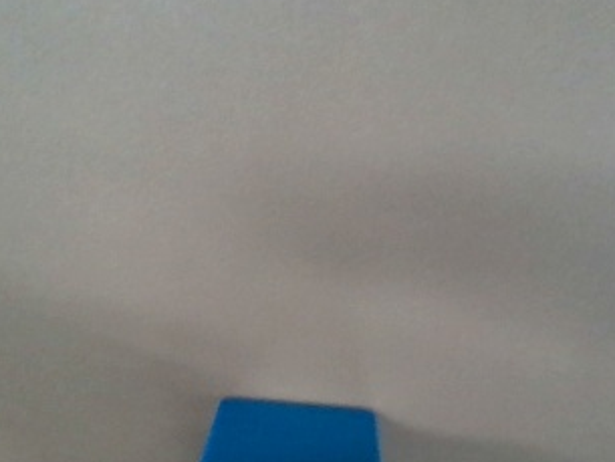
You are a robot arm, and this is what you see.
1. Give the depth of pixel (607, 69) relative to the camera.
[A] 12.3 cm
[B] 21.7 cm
[B]
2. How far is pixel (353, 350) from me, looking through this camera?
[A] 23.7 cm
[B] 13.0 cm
[A]
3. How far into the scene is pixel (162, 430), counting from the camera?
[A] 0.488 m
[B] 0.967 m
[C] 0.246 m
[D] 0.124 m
[C]
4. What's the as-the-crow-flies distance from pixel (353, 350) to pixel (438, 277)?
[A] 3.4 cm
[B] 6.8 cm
[A]
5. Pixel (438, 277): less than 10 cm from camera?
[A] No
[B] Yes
[A]
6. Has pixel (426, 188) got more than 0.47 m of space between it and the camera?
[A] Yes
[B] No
[B]
